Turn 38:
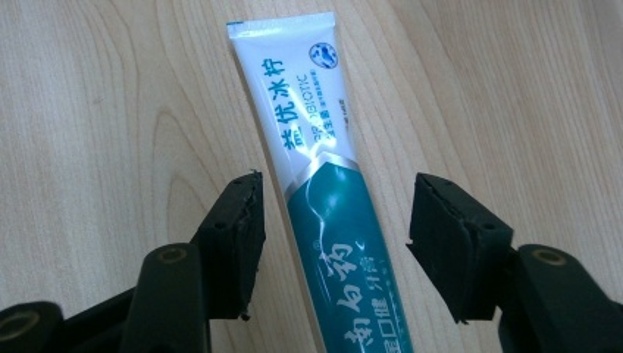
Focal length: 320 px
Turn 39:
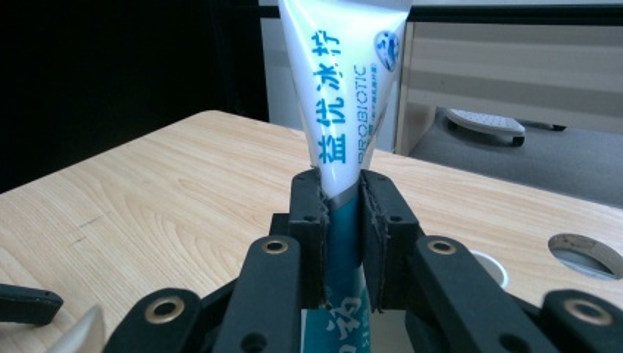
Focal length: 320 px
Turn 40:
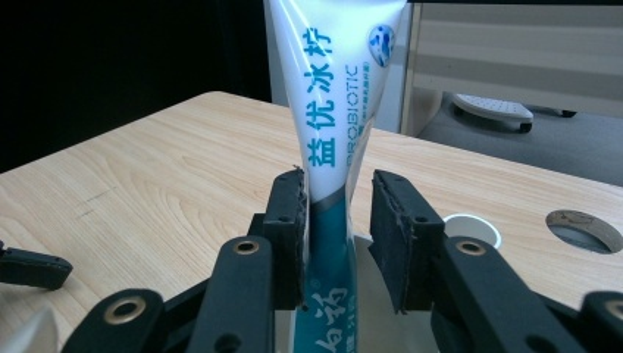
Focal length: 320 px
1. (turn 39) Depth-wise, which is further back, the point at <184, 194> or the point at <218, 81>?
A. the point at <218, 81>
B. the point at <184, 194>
A
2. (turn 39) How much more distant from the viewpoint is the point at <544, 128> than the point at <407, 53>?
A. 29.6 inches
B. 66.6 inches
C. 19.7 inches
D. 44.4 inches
C
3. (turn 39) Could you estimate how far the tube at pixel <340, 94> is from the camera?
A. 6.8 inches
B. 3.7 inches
B
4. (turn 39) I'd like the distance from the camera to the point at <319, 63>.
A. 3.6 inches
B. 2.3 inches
A
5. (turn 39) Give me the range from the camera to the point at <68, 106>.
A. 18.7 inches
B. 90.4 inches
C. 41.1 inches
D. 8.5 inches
C
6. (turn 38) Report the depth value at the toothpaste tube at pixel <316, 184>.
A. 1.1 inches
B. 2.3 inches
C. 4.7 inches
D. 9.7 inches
C
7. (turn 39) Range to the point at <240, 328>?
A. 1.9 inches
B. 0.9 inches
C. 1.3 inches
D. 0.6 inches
A
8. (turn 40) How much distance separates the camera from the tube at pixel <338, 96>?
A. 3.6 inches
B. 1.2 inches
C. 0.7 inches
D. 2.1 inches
A
